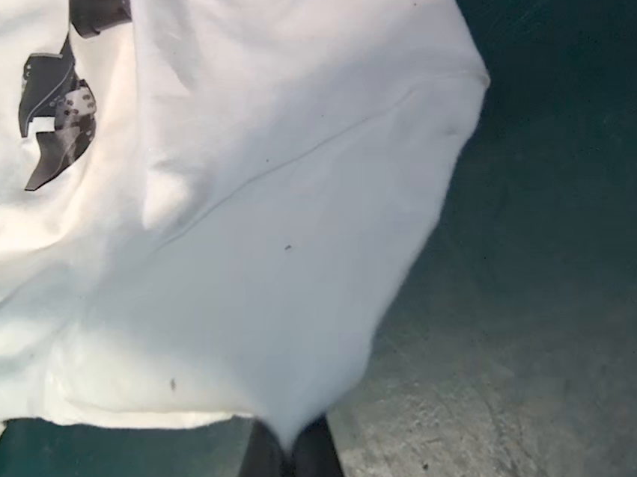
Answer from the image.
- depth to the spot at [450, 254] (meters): 0.226
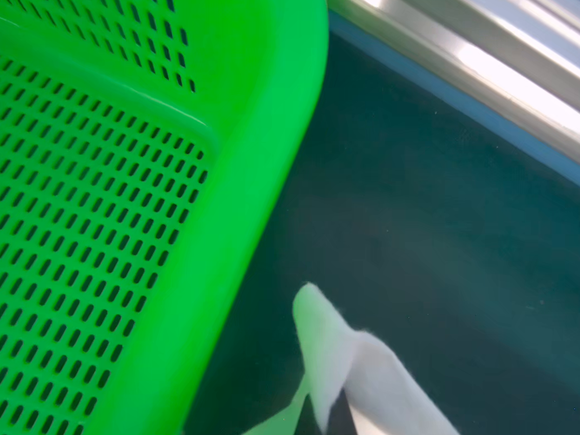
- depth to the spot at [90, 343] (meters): 0.149
